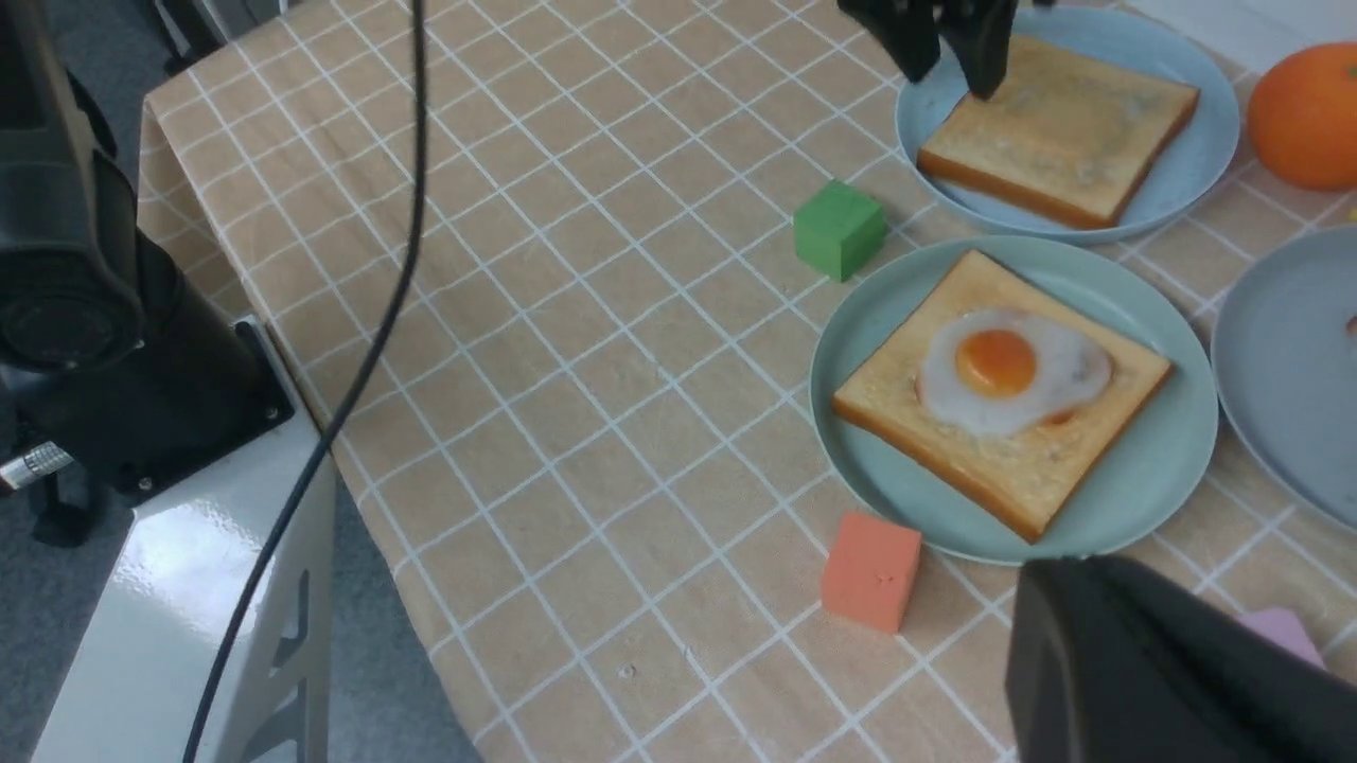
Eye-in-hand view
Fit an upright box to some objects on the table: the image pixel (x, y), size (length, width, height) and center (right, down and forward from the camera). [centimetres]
orange block: [868, 577]; [4.1, 3.6, 3.5]; [8.6, 8.8, 42.3] cm
green plate: [1157, 464]; [18.6, 17.5, 1.8]; [16.2, 0.3, 47.7] cm
green block: [841, 228]; [3.8, 3.7, 3.6]; [9.0, -8.1, 53.8] cm

